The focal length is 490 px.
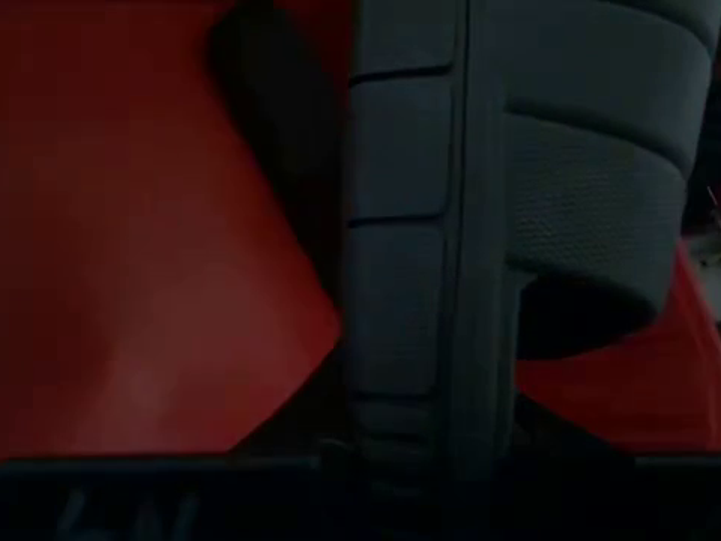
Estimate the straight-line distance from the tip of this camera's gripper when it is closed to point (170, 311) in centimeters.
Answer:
19.5

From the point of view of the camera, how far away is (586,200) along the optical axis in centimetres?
7.2

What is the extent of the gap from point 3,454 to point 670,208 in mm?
249

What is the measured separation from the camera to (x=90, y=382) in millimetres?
230

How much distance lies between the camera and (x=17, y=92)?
0.233m

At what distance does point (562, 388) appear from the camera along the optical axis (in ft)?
1.274

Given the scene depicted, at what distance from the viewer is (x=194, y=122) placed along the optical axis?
30.6 centimetres

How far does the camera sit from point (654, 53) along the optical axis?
7.4 centimetres

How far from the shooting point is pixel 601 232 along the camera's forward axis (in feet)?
0.239

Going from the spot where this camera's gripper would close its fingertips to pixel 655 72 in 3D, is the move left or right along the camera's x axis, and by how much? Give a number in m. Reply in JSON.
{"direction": "right", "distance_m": 0.037}

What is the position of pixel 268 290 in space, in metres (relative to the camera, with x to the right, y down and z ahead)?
(-0.061, 0.014, 0.320)

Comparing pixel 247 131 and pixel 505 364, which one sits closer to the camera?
pixel 505 364

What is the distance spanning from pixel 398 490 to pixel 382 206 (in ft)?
0.133

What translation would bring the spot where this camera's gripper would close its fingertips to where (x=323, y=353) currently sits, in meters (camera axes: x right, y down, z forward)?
(-0.033, 0.038, 0.230)

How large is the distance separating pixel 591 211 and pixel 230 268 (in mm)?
259

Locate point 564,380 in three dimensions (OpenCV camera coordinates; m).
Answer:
(0.162, 0.088, 0.388)

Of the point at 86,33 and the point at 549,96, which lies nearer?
the point at 549,96

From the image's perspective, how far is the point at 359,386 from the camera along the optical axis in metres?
0.070

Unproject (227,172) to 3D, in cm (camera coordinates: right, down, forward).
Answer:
(-8.7, -6.4, 31.7)

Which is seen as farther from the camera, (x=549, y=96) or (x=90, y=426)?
(x=90, y=426)

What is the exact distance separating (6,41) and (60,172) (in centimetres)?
6.7

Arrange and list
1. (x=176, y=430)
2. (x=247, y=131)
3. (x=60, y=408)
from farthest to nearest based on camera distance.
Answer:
(x=247, y=131)
(x=176, y=430)
(x=60, y=408)

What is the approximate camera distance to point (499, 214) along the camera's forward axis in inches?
2.69

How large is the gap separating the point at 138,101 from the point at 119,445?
19.0cm

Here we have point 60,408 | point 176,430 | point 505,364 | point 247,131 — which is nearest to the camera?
point 505,364

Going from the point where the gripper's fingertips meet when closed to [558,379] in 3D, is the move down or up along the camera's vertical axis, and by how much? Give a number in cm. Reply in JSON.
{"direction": "down", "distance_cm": 6.7}

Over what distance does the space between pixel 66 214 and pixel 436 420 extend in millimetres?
240
